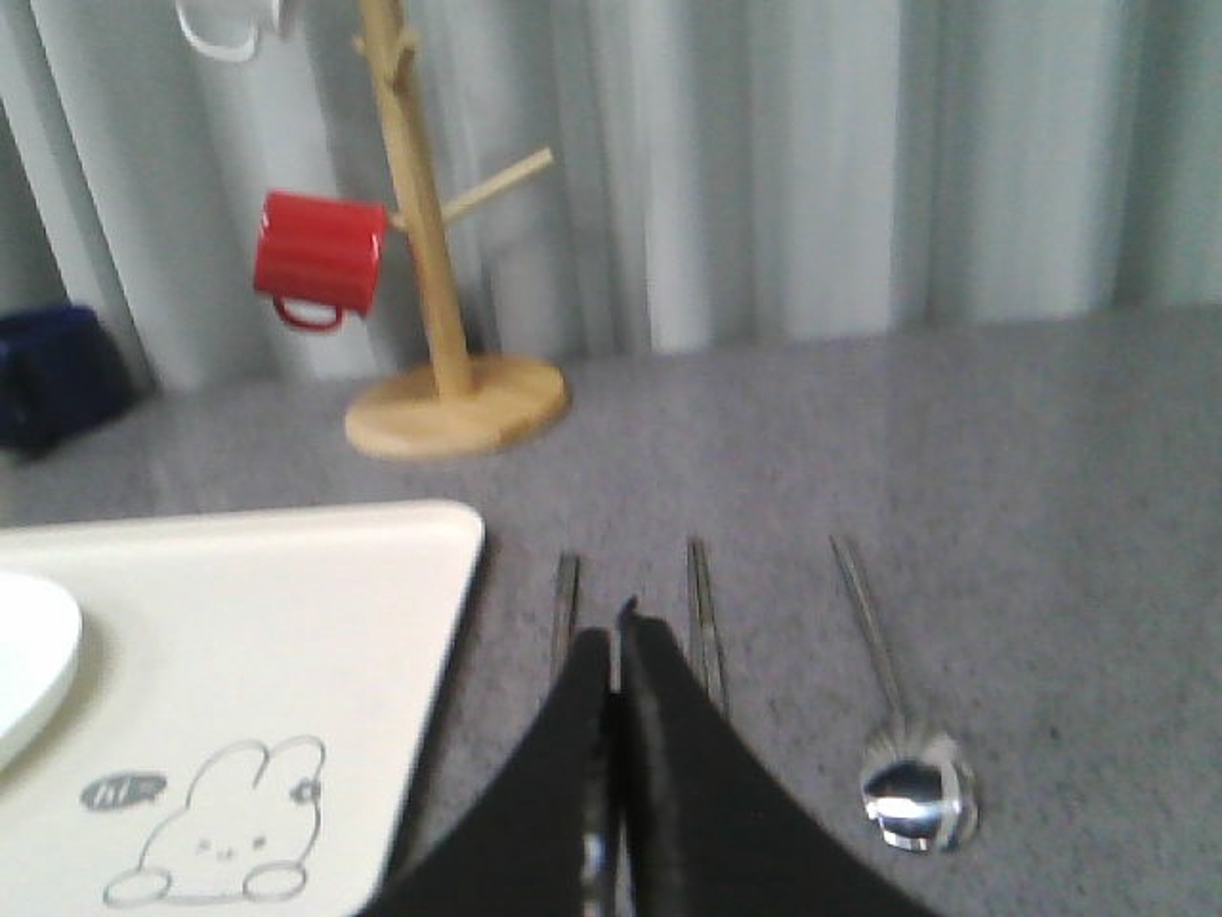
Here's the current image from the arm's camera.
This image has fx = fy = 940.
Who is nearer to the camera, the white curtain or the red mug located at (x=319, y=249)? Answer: the red mug
